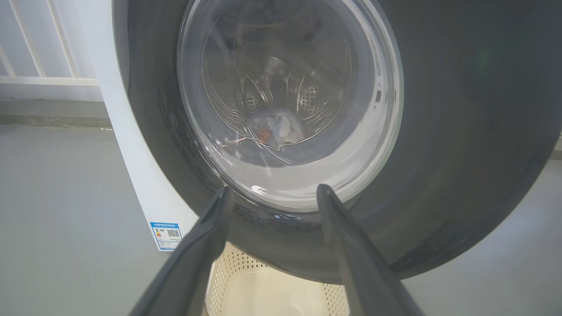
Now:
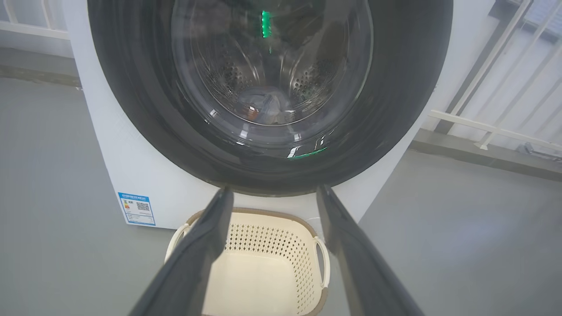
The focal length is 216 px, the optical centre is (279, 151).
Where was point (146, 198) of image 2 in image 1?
[176, 225]
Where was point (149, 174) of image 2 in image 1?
[177, 202]
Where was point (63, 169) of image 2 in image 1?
[97, 205]
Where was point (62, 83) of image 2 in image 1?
[89, 125]
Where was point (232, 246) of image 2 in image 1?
[259, 264]
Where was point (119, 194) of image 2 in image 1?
[151, 223]
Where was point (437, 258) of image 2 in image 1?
[468, 259]
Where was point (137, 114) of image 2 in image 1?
[165, 150]
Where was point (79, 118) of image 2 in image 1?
[107, 156]
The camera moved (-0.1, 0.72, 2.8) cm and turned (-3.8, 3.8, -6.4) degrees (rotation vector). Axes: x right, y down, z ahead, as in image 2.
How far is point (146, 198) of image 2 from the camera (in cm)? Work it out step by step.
Same point in image 1: (176, 225)
Lens distortion: small
With the camera's turn undone = (176, 225) rotated by (3.8, -3.8, 6.4) degrees = (153, 199)
Disparity in x = 153 - 146 = 7 px, too small to triangulate
Depth ≈ 48.3 cm
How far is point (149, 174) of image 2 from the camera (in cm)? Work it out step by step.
Same point in image 1: (177, 202)
Lens distortion: small
With the camera's turn undone = (177, 202) rotated by (3.8, -3.8, 6.4) degrees = (156, 176)
Disparity in x = 156 - 149 = 7 px, too small to triangulate
Depth ≈ 44.2 cm
